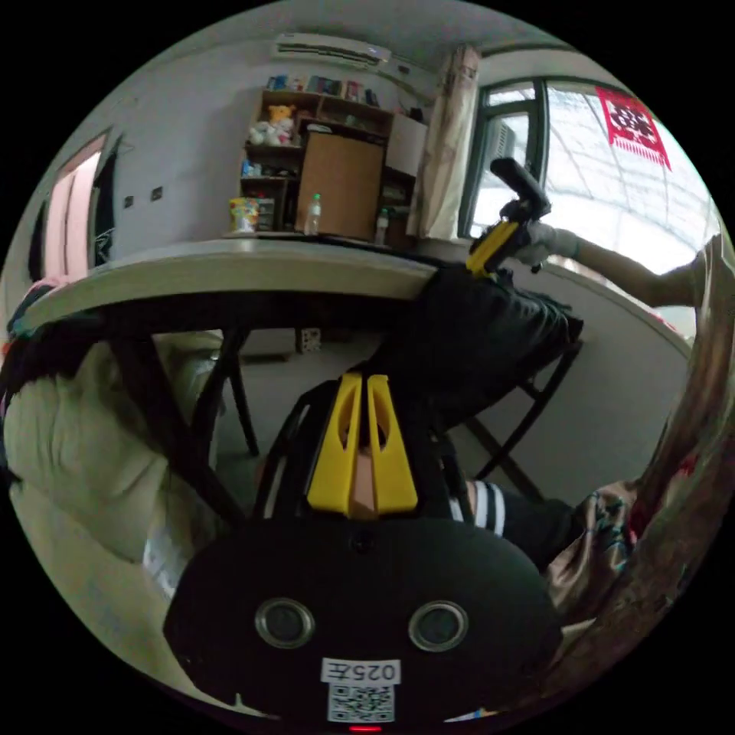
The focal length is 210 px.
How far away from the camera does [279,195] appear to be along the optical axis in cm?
114.5

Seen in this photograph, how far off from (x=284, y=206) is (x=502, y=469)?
232.6cm

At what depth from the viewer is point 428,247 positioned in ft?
4.981

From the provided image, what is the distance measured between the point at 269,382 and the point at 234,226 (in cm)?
114.0

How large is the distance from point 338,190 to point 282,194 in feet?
1.338

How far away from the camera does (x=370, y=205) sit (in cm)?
129.4

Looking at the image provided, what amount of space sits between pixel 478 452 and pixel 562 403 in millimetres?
609

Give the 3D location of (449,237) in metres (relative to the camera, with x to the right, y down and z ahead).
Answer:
(0.541, -0.949, 1.255)

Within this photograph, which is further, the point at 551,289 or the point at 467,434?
the point at 467,434

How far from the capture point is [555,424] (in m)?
0.820

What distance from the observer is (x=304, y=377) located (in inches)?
57.70

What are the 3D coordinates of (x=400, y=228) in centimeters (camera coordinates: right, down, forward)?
(22.5, -113.9, 144.1)

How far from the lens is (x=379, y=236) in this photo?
138.2 cm

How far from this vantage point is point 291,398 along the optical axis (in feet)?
4.204

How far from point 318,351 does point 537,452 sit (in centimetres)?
171.4

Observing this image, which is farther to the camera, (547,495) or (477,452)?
(477,452)

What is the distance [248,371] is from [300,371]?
1.274 feet

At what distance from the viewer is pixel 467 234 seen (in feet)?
5.102

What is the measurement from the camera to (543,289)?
0.775m

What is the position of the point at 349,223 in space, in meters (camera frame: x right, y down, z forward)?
(-0.163, -1.085, 1.311)
